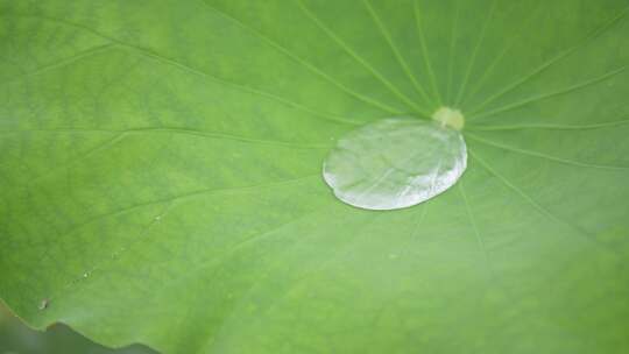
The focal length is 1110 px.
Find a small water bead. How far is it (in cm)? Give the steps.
Position in the image: (397, 161)
Opposite edges: (325, 181), (464, 142)
Span in pixels = √((464 - 325)² + (181 - 142)²) = 144 px
Real span ≈ 5.2 cm
Distance from the camera = focal length · real span / span in pixels = 1110 · 5.2 / 144 = 40.1 cm
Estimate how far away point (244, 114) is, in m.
0.40
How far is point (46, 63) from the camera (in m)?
0.39
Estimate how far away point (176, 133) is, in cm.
39.4
